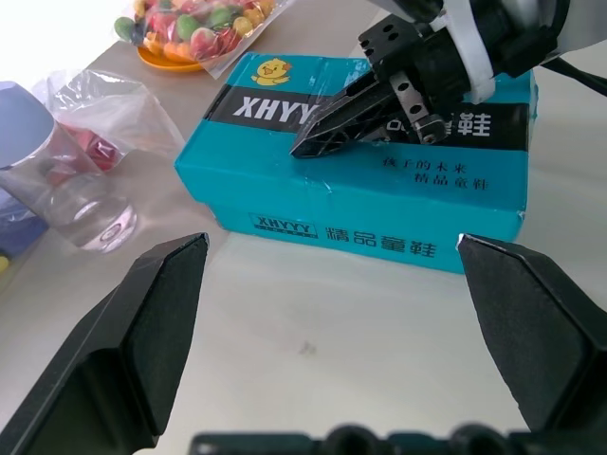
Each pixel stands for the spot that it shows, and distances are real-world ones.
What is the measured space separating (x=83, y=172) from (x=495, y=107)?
1.012ft

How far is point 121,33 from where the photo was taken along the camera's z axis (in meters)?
0.508

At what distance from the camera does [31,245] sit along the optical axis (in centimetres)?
36.5

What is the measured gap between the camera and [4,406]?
280mm

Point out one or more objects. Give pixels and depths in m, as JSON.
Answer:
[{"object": "shoebox", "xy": [285, 151], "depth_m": 0.247}]

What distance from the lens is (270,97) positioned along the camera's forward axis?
284 millimetres

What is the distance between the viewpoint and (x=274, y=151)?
25.0 centimetres

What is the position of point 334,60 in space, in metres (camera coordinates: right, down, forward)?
(0.025, -0.133, 0.293)

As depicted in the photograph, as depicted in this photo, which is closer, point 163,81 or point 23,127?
point 23,127

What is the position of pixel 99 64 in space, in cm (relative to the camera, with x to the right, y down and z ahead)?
(-29.4, -23.6, 53.2)

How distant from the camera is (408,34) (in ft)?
0.600

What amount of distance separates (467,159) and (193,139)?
0.187 meters

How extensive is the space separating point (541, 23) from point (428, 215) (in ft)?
0.341

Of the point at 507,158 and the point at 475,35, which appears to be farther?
the point at 507,158

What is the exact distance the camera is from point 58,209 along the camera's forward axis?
11.69 inches

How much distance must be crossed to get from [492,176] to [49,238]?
393 millimetres

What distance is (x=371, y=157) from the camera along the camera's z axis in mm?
229

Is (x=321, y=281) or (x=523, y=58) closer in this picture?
(x=523, y=58)
